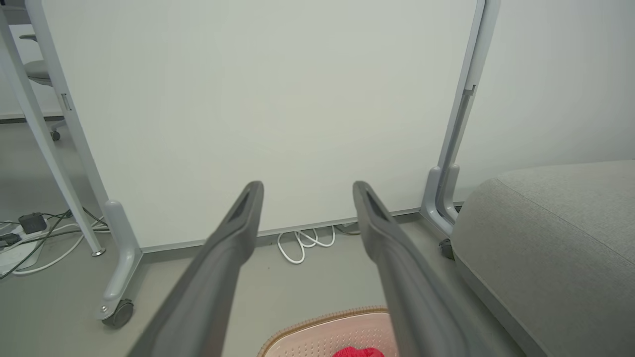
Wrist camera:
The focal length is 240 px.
the surface at (76, 39) z distance from camera (cm) ... 44.4
real distance the surface at (76, 39) to the surface at (65, 183) (cm) ... 42.8
lens-to-surface at (306, 281) distance (cm) ... 67.9
depth margin the surface at (526, 164) over the surface at (189, 123) (cm) ... 33.6
the surface at (54, 199) vs the surface at (509, 312) closest ... surface at (509, 312)
depth of the surface at (65, 183) (cm) ... 65.2
